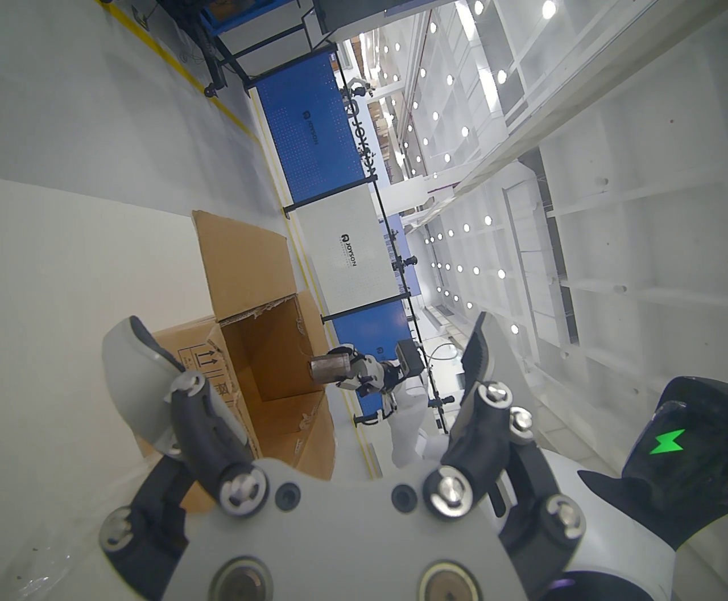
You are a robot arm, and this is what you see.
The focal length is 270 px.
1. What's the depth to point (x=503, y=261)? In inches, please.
Point (x=503, y=261) sits about 233.8 in away.
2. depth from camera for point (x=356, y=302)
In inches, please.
About 131.1 in.
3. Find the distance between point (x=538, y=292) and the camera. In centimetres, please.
Somewhere near 528.8 cm.
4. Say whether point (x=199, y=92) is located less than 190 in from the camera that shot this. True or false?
True
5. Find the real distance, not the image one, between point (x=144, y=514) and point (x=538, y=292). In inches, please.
Roughly 255.3 in in a straight line.
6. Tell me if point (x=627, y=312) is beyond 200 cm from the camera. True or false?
True
